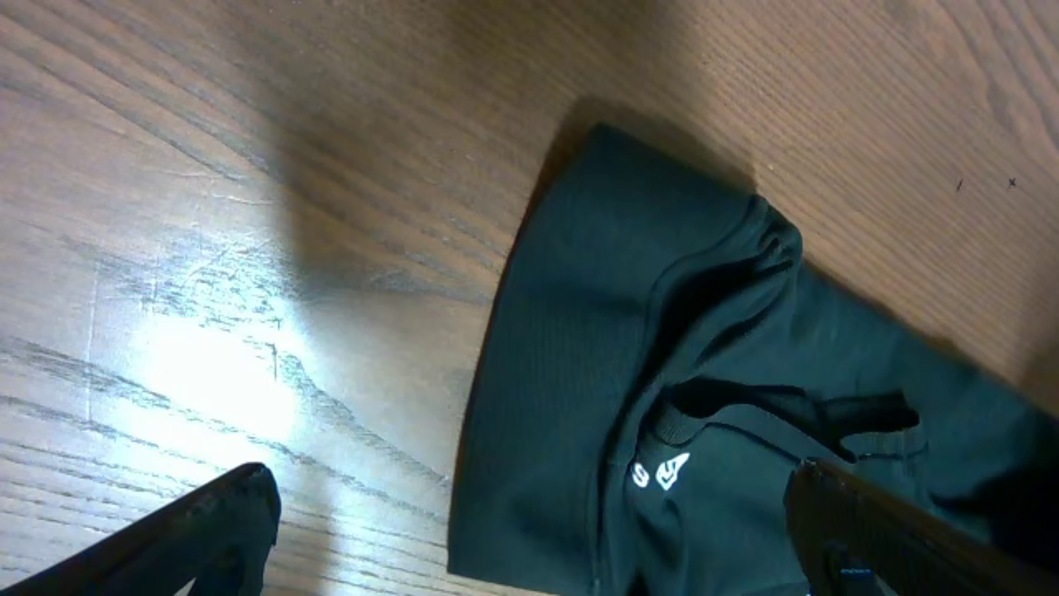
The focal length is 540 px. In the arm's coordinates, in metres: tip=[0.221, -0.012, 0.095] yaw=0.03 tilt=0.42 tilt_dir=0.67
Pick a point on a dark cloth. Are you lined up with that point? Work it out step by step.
Dark cloth: at (689, 366)
Where the gripper would land: (431, 333)
Gap right in the picture ≈ 0.097 m
Gap up in the picture ≈ -0.016 m
Picture right, in the arm's axes = (cos(yaw), sin(yaw)) = (cos(0.03), sin(0.03)) = (1.000, 0.030)
Picture up, in the arm's axes = (-sin(yaw), cos(yaw)) = (-0.030, 1.000)
Move = gap right · picture right + gap up · picture up = 0.097 · (1.000, 0.030) + (-0.016) · (-0.030, 1.000) = (0.097, -0.013) m
Target = tip + move = (0.221, -0.012) + (0.097, -0.013) = (0.318, -0.025) m
Length of the move = √(0.097² + (-0.013)²) = 0.098 m
Lined up (within 0.02 m)? 0.098 ≥ 0.02, so no
